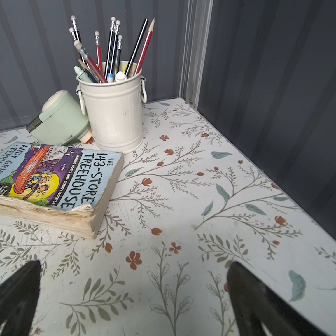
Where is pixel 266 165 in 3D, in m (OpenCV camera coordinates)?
(0.163, -0.005, 0.358)

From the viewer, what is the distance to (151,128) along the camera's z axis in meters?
0.377

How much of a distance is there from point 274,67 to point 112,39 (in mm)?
249

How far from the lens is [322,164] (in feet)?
0.926

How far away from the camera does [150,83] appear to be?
46.8cm

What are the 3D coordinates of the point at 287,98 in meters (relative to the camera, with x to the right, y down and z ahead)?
(0.168, -0.094, 0.306)

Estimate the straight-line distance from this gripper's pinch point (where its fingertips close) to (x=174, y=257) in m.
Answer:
0.119

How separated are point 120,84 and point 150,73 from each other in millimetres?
230

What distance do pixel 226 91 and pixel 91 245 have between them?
0.373 meters

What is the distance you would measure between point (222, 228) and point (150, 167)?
12.8 centimetres

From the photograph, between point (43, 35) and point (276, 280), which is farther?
point (43, 35)

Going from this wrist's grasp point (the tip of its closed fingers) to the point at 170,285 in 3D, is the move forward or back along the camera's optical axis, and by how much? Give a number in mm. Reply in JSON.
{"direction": "forward", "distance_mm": 92}

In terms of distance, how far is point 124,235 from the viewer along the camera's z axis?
216 mm

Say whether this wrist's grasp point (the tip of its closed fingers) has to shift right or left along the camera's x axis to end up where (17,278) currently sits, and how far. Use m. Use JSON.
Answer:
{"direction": "left", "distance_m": 0.047}

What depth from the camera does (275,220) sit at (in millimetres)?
252

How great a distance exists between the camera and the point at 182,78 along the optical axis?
0.495 metres

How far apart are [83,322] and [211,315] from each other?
11.2 centimetres

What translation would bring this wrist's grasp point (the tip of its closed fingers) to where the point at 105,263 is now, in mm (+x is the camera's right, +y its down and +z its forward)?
(-50, 44, 97)

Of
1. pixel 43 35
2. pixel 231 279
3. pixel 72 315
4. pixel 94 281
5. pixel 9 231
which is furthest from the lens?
pixel 43 35

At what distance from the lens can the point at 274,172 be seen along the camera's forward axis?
34.9cm

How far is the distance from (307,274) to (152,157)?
22.1cm

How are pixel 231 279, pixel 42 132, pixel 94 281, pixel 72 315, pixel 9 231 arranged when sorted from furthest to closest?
pixel 42 132
pixel 9 231
pixel 94 281
pixel 72 315
pixel 231 279

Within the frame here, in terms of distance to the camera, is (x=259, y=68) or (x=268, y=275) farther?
(x=259, y=68)

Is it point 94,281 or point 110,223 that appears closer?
point 94,281

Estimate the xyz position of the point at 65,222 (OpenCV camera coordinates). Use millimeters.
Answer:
(-116, 57, 196)

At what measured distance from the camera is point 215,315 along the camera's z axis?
0.576 ft

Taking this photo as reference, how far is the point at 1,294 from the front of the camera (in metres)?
0.062
